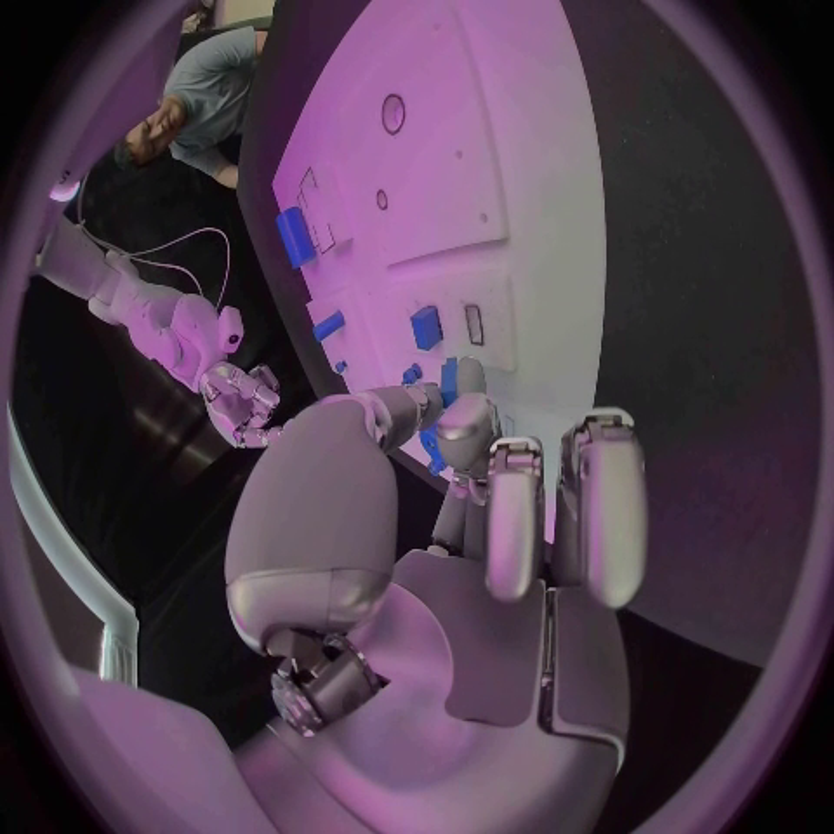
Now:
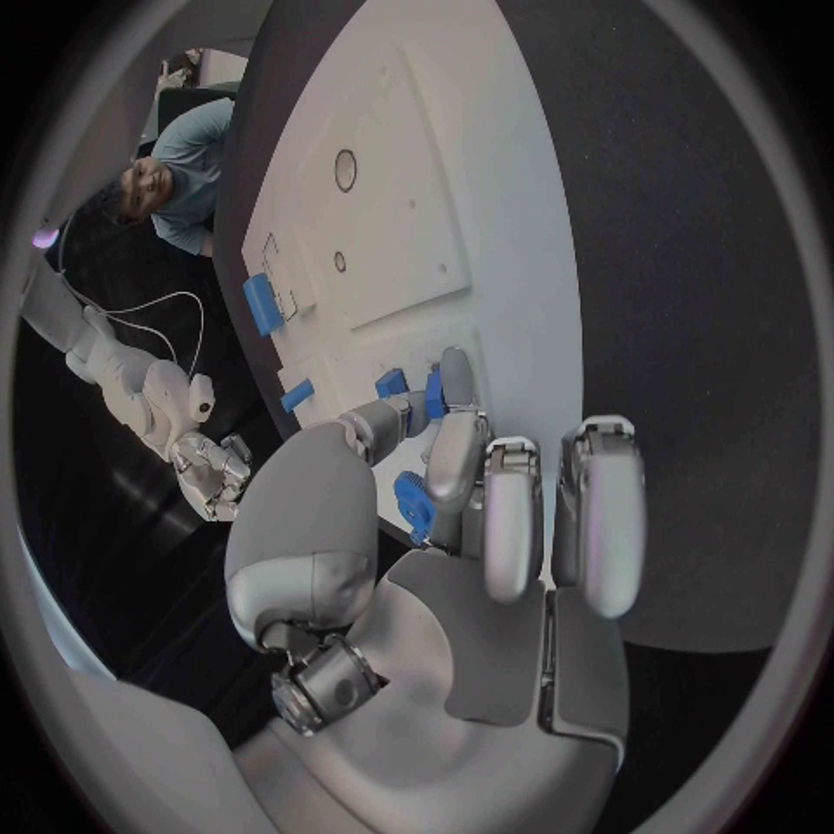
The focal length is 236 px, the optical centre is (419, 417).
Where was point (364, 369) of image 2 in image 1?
[398, 304]
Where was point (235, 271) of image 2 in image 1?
[264, 205]
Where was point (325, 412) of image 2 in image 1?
[355, 346]
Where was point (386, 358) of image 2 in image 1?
[421, 296]
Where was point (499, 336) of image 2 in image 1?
[530, 288]
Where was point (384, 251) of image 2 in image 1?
[428, 195]
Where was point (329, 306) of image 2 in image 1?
[366, 242]
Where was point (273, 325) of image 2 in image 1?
[305, 258]
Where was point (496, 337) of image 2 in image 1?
[527, 289]
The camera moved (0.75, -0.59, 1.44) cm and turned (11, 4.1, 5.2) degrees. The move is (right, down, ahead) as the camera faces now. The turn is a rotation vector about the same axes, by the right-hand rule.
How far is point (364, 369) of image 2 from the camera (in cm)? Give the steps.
Same point in image 1: (398, 304)
Lens distortion: too large to triangulate
Depth ~ 18.9 cm
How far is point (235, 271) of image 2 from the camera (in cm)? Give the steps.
Same point in image 1: (264, 205)
Lens distortion: too large to triangulate
Depth ~ 32.5 cm
